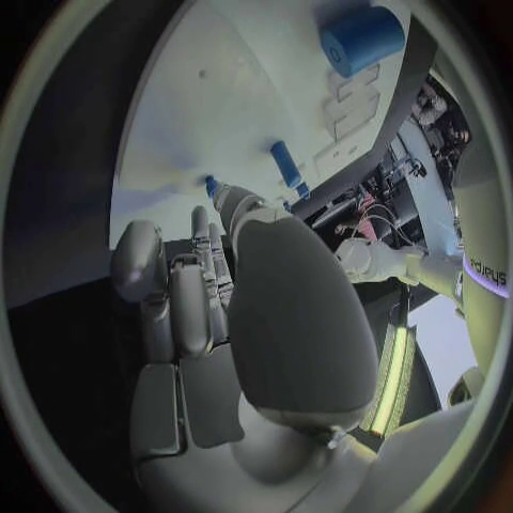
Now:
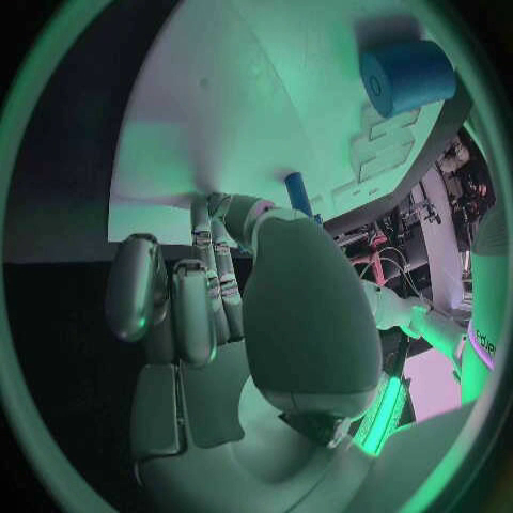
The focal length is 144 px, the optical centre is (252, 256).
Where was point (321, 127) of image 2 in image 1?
[296, 98]
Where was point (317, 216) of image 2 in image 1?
[304, 184]
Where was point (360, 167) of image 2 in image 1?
[334, 126]
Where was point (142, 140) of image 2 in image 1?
[147, 130]
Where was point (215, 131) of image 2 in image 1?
[210, 115]
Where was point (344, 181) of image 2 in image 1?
[324, 145]
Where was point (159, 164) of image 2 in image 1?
[162, 151]
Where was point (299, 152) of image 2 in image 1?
[281, 123]
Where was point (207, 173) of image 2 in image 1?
[204, 155]
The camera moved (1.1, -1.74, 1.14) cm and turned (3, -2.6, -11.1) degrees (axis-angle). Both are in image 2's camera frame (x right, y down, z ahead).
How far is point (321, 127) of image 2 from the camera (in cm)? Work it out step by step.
Same point in image 1: (296, 98)
Lens distortion: too large to triangulate
Depth by eye: about 8.5 cm
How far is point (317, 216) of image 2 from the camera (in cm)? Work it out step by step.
Same point in image 1: (304, 184)
Lens distortion: too large to triangulate
Depth by eye: about 24.0 cm
